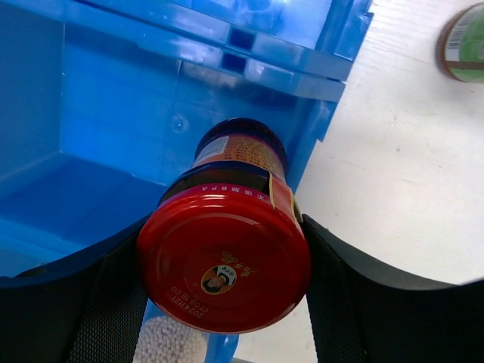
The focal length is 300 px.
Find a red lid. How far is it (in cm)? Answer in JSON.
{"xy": [225, 260], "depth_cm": 10.5}
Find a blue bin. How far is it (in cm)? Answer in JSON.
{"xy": [111, 97], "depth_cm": 26.5}
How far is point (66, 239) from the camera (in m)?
0.198
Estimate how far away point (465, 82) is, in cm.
22.0
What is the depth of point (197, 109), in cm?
26.1
